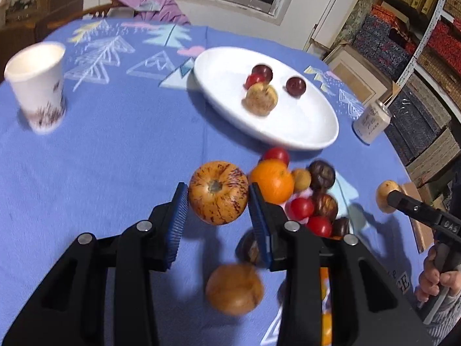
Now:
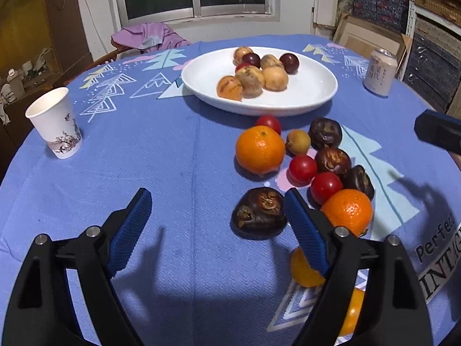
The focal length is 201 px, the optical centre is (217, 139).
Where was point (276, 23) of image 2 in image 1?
[275, 26]
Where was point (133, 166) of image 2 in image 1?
[131, 169]
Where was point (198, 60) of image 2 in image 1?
[211, 53]
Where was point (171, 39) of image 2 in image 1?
[170, 10]
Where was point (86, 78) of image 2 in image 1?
[76, 30]
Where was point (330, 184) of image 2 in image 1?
[323, 228]
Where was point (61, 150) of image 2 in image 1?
[40, 123]
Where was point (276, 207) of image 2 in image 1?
hidden
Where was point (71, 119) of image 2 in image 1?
[59, 88]
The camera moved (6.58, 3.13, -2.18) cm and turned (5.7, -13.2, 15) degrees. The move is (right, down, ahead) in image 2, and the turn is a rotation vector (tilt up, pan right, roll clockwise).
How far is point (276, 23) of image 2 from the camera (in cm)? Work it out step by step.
In image 1: (275, 26)
Lens distortion: too large to triangulate
Depth: about 125.1 cm
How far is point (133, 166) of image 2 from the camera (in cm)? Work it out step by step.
In image 1: (131, 169)
Lens distortion: too large to triangulate
Depth: about 21.1 cm
